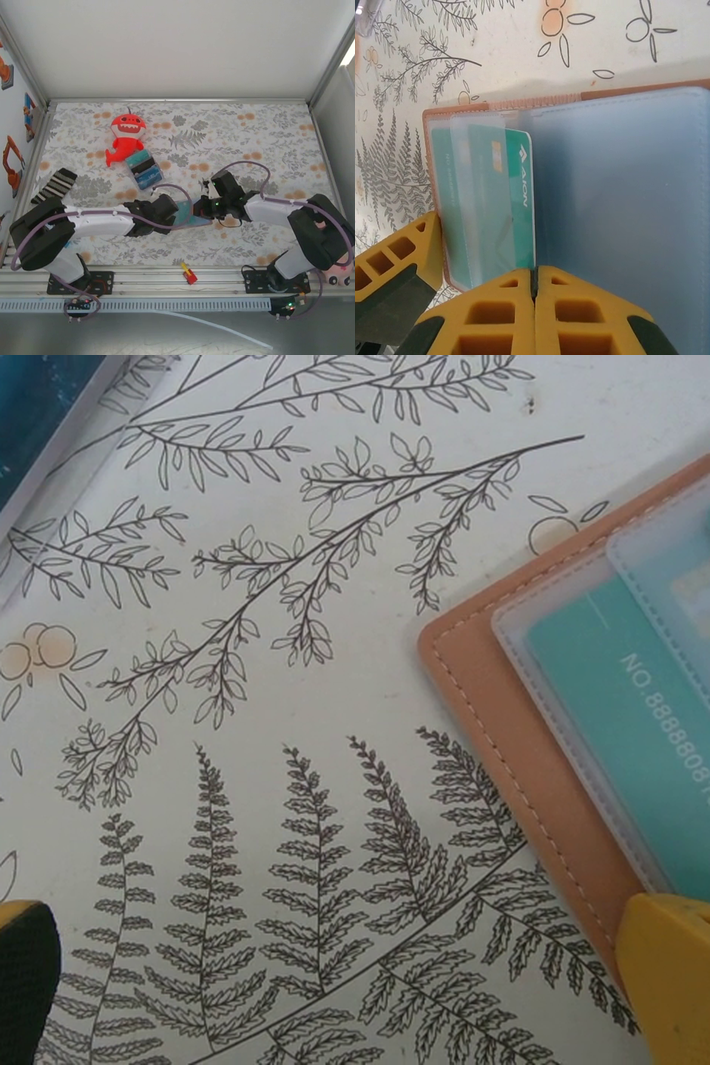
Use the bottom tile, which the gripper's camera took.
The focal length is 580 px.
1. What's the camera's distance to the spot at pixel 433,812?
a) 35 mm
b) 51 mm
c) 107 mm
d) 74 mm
c) 107 mm
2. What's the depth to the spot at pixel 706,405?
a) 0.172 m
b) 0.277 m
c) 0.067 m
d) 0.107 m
d) 0.107 m
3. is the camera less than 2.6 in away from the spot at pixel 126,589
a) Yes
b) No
b) No
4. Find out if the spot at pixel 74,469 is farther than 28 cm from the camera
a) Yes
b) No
b) No
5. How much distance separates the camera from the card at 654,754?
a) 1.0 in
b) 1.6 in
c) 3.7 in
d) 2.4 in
c) 3.7 in
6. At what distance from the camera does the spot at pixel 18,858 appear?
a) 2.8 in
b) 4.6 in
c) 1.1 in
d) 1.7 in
b) 4.6 in
